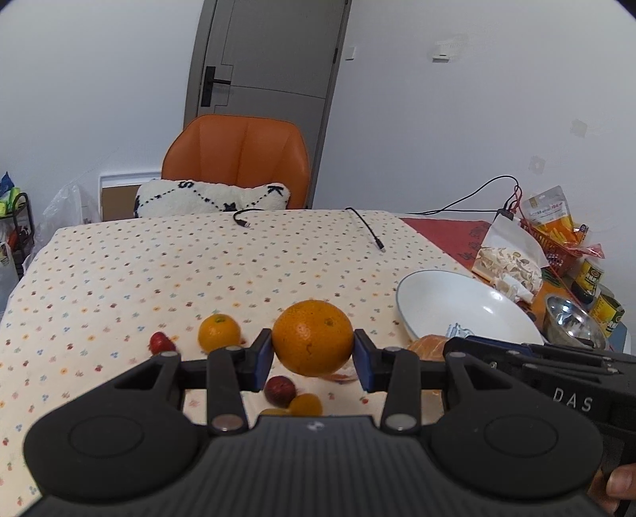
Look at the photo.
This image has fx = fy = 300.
If the camera focused exactly on the red fruit at (279, 388), would the large orange at (312, 336) be blurred because it lies behind the focus or in front of the focus?
in front of the focus
Trimming one side off the image so that the white plate at (449, 304) stays in, which side goes, the left or right?
left
